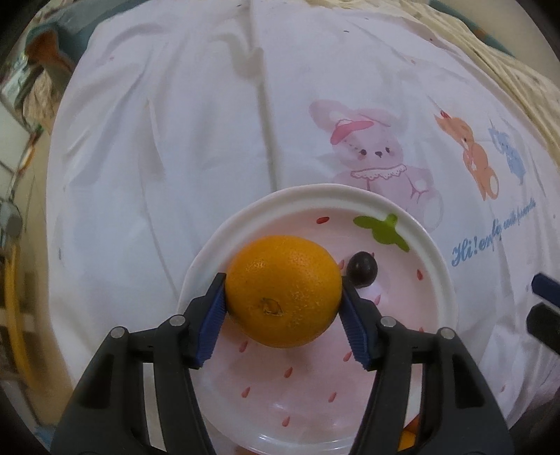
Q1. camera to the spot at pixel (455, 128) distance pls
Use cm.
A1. Approximately 20.2 centimetres

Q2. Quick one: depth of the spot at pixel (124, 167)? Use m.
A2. Approximately 0.145 metres

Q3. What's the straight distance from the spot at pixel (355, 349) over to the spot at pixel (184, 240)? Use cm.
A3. Approximately 12.2 centimetres

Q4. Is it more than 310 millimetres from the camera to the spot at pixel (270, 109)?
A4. No

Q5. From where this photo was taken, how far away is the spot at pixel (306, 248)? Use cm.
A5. Approximately 9.9 centimetres

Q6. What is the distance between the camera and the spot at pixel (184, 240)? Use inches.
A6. Approximately 5.4 inches

